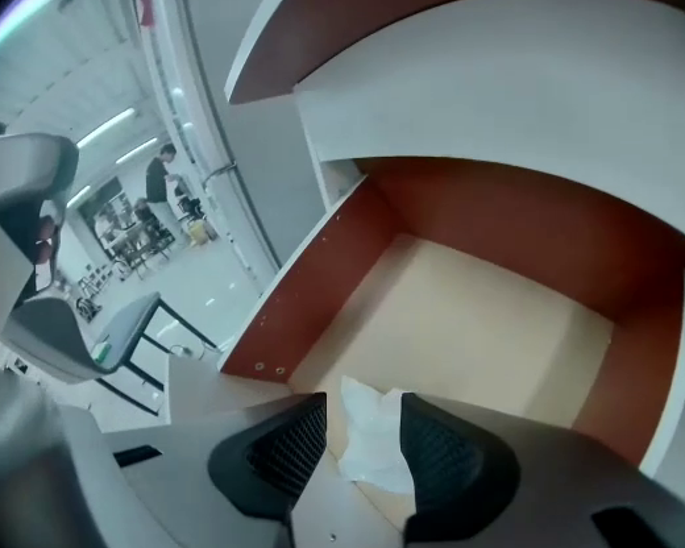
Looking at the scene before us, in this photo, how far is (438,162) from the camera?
0.437 feet

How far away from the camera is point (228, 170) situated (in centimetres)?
41.0

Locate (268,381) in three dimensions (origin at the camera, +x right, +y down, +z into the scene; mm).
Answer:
(-88, 121, 206)

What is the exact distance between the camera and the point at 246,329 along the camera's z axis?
174mm

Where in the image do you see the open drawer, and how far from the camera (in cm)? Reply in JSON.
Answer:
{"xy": [320, 278], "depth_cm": 20.6}

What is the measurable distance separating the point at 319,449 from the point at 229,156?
0.54m

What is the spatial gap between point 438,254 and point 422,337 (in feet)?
0.32

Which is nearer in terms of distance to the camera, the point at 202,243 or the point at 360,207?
the point at 360,207

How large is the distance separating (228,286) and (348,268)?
1.52 meters

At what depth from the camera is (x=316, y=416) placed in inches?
3.14

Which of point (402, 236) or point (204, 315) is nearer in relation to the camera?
point (402, 236)

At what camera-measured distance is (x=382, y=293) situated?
0.736 ft

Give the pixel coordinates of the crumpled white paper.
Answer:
(374, 449)

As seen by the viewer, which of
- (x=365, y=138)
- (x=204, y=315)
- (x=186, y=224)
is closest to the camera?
(x=365, y=138)

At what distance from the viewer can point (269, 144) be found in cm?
43.8

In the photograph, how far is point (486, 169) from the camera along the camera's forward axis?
10.8 centimetres

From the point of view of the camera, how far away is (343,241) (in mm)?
207

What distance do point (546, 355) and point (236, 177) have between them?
0.60 meters

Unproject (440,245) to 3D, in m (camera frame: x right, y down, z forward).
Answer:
(0.116, -0.036, 0.219)
